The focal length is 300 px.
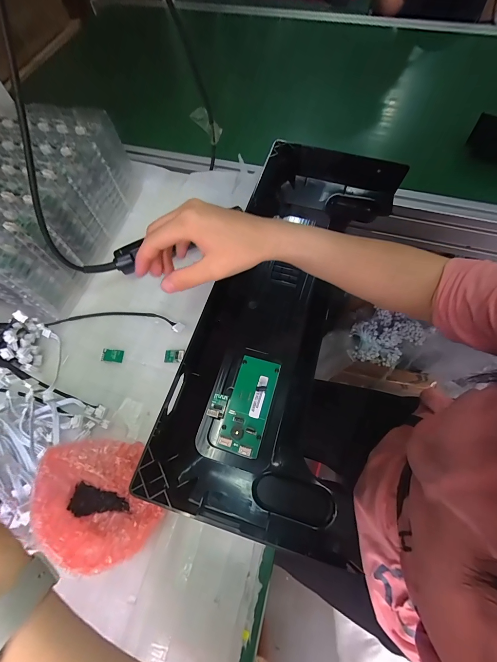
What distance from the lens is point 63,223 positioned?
1.331ft

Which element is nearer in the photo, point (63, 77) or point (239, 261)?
point (239, 261)

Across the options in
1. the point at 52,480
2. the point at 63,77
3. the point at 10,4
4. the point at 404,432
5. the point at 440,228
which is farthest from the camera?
the point at 63,77

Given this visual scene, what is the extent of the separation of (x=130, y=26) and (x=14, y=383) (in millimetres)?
1153

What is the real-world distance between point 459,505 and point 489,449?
0.049 m

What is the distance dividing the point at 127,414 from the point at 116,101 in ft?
4.311

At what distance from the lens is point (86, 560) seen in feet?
0.881

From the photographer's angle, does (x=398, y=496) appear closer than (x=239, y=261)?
No

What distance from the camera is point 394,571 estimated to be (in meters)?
0.369

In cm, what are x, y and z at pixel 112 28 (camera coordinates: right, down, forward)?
(-43.0, -95.6, 95.2)

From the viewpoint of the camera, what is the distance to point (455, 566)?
218mm

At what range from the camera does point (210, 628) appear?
0.270 metres

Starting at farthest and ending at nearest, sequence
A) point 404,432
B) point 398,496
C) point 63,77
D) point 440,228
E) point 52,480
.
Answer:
point 63,77 > point 440,228 > point 404,432 > point 398,496 > point 52,480

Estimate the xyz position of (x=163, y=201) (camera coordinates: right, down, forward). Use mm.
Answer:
(-148, -225, 523)

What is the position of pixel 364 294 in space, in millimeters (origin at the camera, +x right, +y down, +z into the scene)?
(137, -43, 357)

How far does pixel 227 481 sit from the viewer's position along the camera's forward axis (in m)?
0.311

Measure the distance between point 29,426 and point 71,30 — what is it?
133.3 centimetres

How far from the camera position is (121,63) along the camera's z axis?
103.2cm

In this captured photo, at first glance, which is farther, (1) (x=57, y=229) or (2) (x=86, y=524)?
(1) (x=57, y=229)

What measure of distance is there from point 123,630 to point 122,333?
0.986ft

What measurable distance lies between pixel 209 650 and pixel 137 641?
0.210ft

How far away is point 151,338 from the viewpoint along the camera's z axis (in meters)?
0.396

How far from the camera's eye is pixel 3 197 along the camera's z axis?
368 millimetres
